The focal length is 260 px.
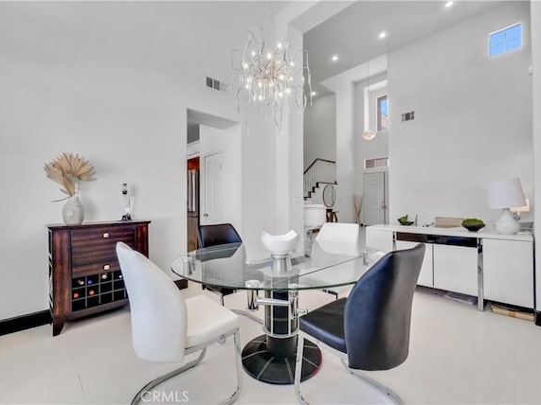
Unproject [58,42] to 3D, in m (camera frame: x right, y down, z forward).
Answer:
(-2.14, -1.63, 2.75)

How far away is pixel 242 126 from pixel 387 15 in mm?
3961

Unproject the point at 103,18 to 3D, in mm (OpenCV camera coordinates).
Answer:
(-1862, -2066, 3030)

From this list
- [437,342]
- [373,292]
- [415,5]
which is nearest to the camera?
[373,292]

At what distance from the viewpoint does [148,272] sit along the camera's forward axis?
49.2 inches

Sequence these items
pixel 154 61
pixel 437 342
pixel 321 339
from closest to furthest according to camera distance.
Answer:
pixel 321 339
pixel 437 342
pixel 154 61

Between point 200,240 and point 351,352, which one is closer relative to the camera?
point 351,352

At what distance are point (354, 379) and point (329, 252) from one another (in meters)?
1.00

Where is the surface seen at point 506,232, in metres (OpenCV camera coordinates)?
(2.54, 0.32, 2.77)

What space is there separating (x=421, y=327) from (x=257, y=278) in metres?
1.78

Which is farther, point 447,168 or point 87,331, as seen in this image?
point 447,168

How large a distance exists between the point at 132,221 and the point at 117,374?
4.73 feet

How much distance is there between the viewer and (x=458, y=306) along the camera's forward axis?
2853 millimetres

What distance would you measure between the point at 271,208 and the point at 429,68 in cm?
550

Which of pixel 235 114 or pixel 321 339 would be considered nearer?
pixel 321 339

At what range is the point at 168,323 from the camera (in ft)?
4.21

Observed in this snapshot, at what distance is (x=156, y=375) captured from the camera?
1.84m

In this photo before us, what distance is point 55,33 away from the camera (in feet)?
8.99

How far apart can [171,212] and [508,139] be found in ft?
22.0

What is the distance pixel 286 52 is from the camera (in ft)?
8.36

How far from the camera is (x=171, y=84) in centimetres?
353

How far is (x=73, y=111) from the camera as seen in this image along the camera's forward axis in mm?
2809

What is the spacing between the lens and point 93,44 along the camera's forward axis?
295 cm
